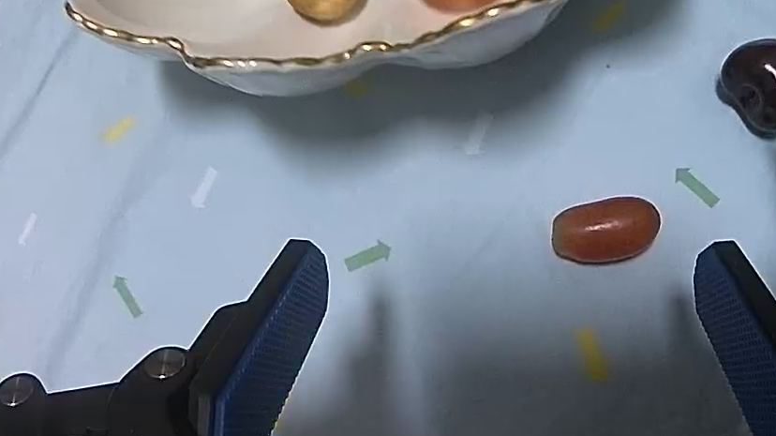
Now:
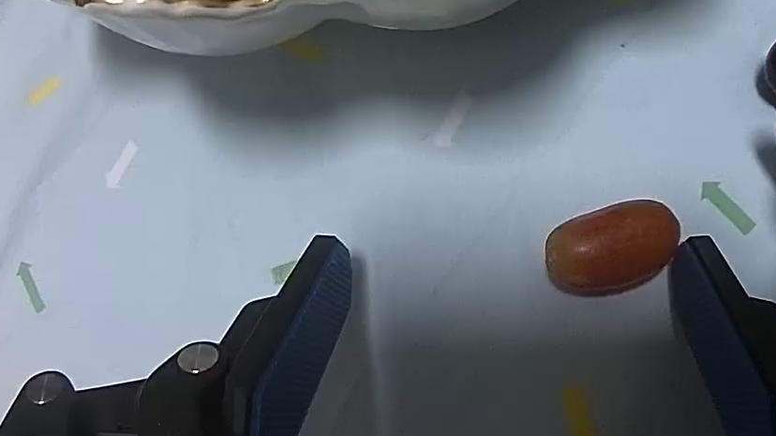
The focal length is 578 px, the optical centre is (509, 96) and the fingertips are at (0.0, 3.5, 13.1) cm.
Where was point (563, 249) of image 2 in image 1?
[567, 229]
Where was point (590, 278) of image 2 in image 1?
[592, 252]
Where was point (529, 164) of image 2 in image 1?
[536, 164]
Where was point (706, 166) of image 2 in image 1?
[678, 156]
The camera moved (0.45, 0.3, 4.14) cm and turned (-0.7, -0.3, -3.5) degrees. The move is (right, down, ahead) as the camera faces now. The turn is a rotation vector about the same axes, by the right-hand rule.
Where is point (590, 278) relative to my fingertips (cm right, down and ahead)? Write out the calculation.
Match in image 1: (592, 252)
Lens distortion: too large to triangulate
Depth by eye ≈ 11.5 cm
Right of the camera ≈ 1.7 cm
Down from the camera ≈ 3.8 cm
Offset = (right, down, depth) − fingertips = (1.7, 3.8, 11.5) − (0.0, 3.5, 13.1) = (1.7, 0.3, -1.6) cm
Between the fingers? yes
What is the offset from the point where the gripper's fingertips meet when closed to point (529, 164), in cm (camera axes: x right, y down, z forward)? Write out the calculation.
Match in image 1: (536, 164)
Lens distortion: small
With the camera's turn undone = (536, 164) rotated by (0.7, 0.3, 3.5) degrees = (535, 158)
Disparity in x = 535 − 529 = 6 px, too small to triangulate
Depth by eye ≈ 13.7 cm
Right of the camera = (x − centre x) × depth / focal length = (529 − 509) × 13.7 / 578 = 0.5 cm
Down from the camera = (y − centre y) × depth / focal length = (164 − 96) × 13.7 / 578 = 1.6 cm
Offset = (right, down, depth) − fingertips = (0.5, 1.6, 13.7) − (0.0, 3.5, 13.1) = (0.5, -1.9, 0.6) cm
Between the fingers? maybe
